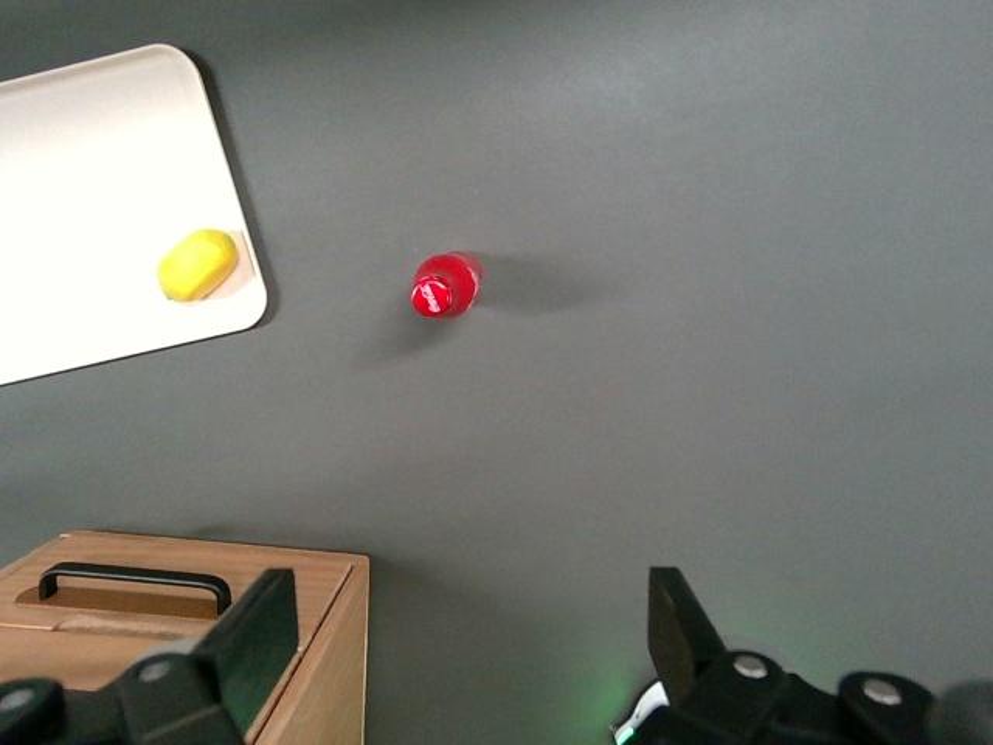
Input: displacement to the bottle seen at (444, 287), fingertip origin, gripper axes
Roughly is fine. Reply in plain English.
Output: You'd move 32 mm to the left, 78 mm up and 267 mm forward.
